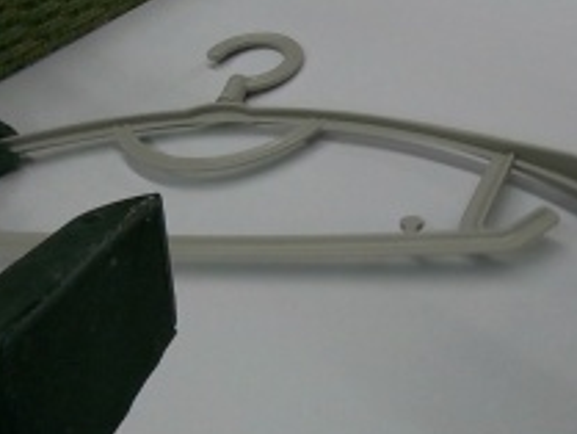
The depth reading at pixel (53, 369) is 0.070 m.
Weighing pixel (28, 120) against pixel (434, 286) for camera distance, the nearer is pixel (434, 286).
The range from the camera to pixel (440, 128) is 0.291 m.
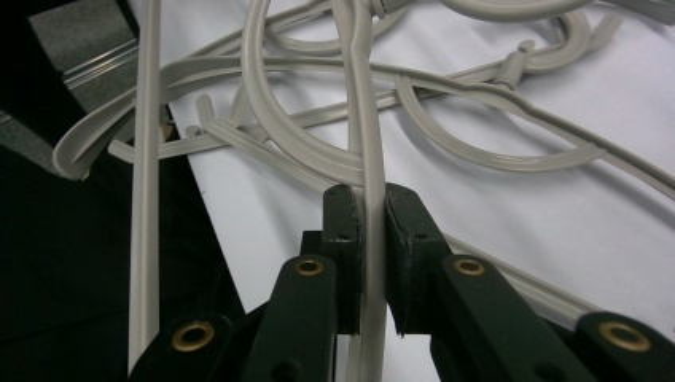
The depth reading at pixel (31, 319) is 0.201 m.
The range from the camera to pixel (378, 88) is 0.230 m.
